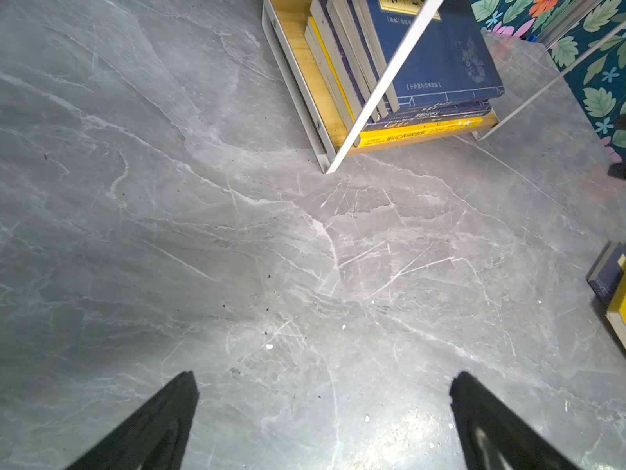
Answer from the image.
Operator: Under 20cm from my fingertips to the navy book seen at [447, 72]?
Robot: No.
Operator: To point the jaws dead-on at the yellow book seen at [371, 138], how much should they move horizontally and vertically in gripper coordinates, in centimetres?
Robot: Right by 4.9cm, then up by 5.3cm.
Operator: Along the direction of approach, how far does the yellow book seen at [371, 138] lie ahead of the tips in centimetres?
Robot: 21.9cm.
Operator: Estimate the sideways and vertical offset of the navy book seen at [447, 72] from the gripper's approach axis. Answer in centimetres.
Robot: Right by 13.0cm, then up by 10.9cm.
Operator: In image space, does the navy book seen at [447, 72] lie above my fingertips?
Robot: Yes.
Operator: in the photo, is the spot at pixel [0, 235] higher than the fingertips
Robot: Yes.
